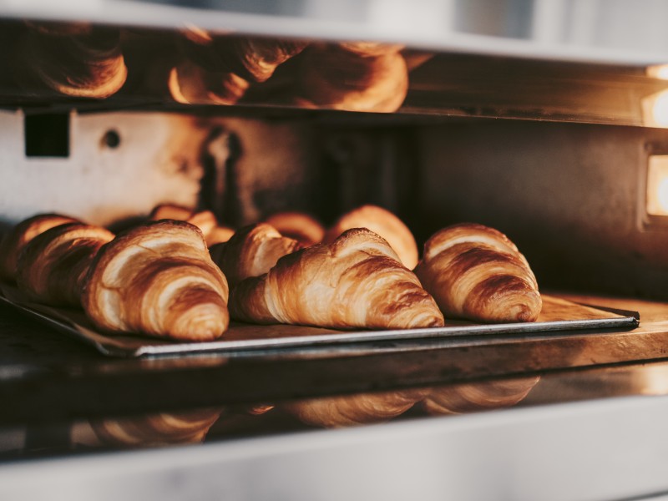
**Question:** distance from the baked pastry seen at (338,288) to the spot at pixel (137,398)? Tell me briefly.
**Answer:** I'd say 18.9 cm.

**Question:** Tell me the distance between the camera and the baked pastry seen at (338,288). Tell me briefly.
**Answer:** Roughly 81.7 cm.

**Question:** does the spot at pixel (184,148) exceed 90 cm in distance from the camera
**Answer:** yes

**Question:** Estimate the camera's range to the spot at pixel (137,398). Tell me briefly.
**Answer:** Approximately 67.9 cm.

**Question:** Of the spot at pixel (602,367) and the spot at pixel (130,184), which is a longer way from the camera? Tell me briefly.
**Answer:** The spot at pixel (130,184) sits farther back.

